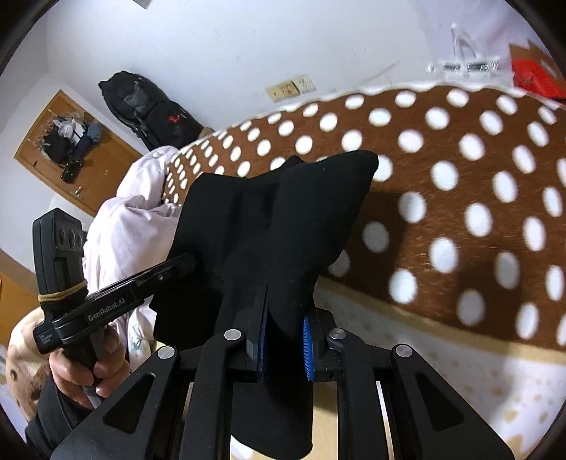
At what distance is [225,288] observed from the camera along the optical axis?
0.17m

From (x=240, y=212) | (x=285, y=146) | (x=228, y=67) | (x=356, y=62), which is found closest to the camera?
(x=240, y=212)

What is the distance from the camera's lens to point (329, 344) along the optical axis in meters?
0.07

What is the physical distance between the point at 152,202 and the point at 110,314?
1.515 feet

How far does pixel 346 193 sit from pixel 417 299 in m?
0.11

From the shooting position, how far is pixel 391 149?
183mm

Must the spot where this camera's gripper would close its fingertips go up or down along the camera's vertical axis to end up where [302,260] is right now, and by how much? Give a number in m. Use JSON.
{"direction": "up", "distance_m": 0.024}

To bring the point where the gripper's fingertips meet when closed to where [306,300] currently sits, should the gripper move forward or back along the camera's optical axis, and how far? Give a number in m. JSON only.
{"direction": "back", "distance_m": 0.020}

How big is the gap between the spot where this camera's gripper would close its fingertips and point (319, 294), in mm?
81

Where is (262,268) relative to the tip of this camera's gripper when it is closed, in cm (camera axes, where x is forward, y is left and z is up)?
(2.8, 1.5, 1.4)

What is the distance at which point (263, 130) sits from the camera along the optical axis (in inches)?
12.06

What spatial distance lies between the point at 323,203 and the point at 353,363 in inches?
3.45

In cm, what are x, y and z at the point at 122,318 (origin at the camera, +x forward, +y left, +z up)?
(33.1, 32.1, -16.5)

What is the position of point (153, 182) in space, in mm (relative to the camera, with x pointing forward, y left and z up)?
(504, 346, 150)

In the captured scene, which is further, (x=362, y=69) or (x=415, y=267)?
(x=362, y=69)

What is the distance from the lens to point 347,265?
190 millimetres

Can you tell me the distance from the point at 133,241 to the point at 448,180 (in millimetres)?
419

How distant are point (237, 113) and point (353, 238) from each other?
1275 mm

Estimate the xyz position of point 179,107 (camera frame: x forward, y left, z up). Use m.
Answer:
(1.193, 0.702, 0.898)

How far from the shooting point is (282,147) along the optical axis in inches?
10.82

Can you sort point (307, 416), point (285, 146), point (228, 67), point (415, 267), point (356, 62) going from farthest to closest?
point (228, 67), point (356, 62), point (285, 146), point (415, 267), point (307, 416)

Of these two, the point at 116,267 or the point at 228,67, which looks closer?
the point at 116,267

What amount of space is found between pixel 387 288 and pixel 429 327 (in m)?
0.05

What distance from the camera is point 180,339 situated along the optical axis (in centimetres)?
18.9

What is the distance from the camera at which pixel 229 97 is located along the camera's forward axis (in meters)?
1.05

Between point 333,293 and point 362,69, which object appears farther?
point 362,69

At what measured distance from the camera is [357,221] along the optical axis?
7.65 inches
